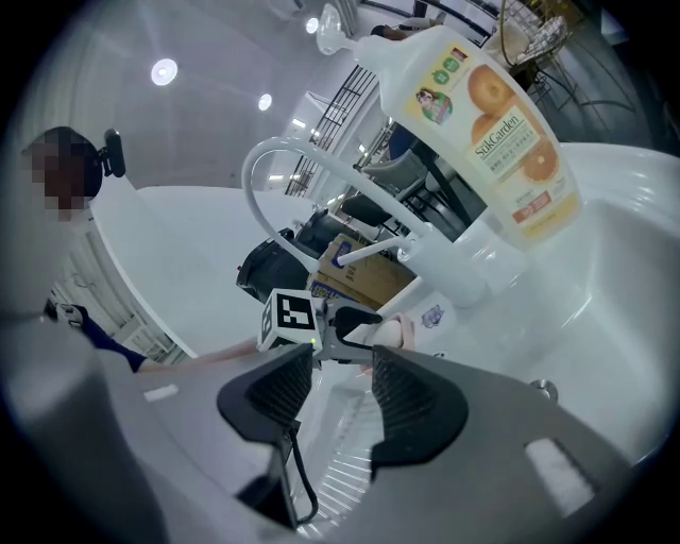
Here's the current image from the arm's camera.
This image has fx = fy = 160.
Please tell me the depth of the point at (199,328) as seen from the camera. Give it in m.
Around 0.927 m.

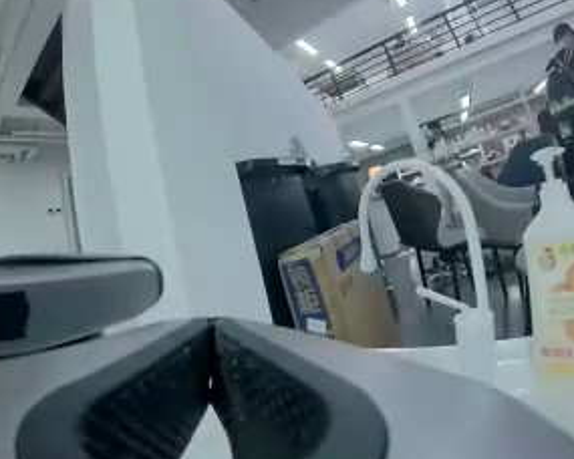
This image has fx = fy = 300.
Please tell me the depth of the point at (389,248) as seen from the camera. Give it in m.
Around 3.622 m.

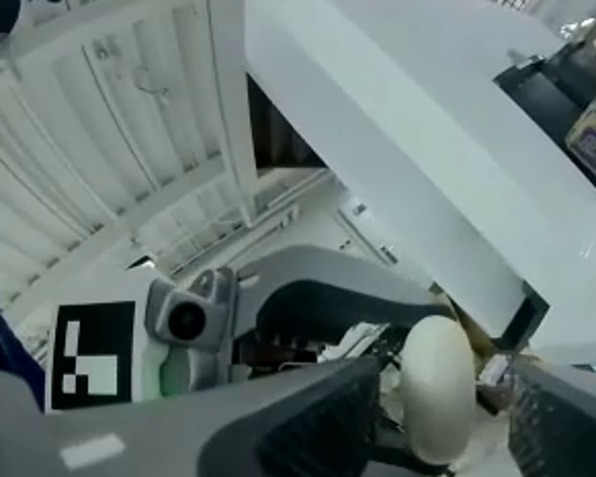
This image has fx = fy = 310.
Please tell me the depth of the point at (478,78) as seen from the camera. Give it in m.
Around 0.622 m.

